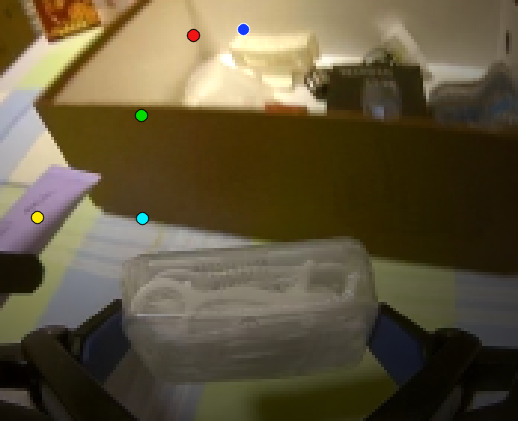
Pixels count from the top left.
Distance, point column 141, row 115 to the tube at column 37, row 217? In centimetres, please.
8.9
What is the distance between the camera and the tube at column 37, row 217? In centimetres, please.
19.5
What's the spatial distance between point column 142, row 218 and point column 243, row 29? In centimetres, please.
24.5
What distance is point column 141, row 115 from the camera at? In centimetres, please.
24.7
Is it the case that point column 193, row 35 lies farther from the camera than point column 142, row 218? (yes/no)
yes
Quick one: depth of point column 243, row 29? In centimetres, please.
45.4
